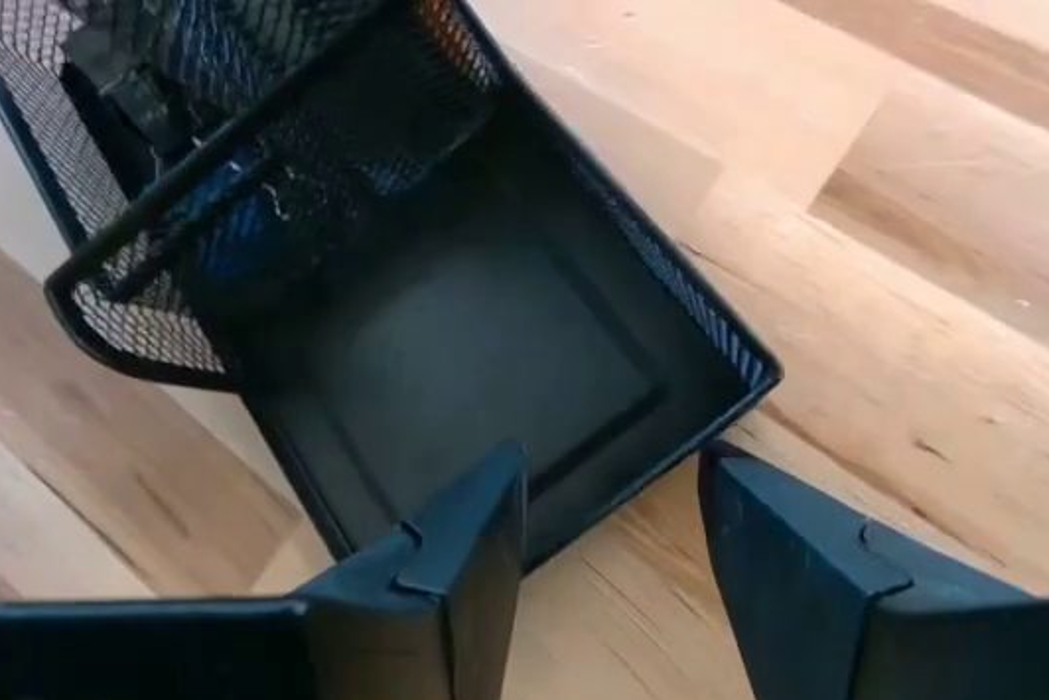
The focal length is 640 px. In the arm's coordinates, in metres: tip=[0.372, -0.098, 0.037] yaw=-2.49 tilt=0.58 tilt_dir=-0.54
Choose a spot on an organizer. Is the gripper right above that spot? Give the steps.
Organizer: at (365, 257)
Spot straight below the gripper: (646, 467)
Gap right in the picture ≈ -0.074 m
Gap up in the picture ≈ 0.055 m
Picture right, in the arm's axes = (cos(yaw), sin(yaw)) = (cos(-2.49), sin(-2.49)) = (-0.795, -0.606)
Picture up, in the arm's axes = (-sin(yaw), cos(yaw)) = (0.606, -0.795)
Move = gap right * picture right + gap up * picture up = -0.074 * (-0.795, -0.606) + 0.055 * (0.606, -0.795) = (0.092, 0.001) m
New position = tip + move = (0.372, -0.098) + (0.092, 0.001) = (0.464, -0.097) m
Distance to move = sqrt(0.092^2 + 0.001^2) = 0.092 m
Lined up (within 0.02 m)? 0.092 >= 0.02, so no
